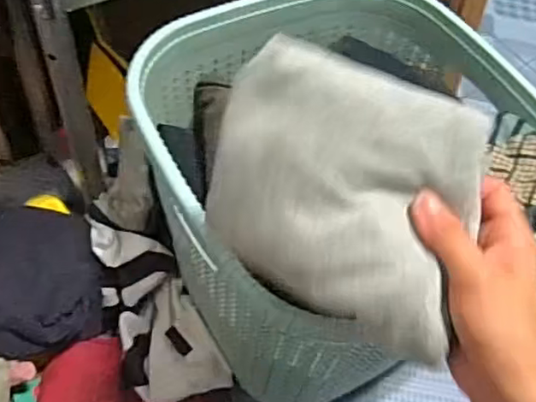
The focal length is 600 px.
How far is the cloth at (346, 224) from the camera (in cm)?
34.7
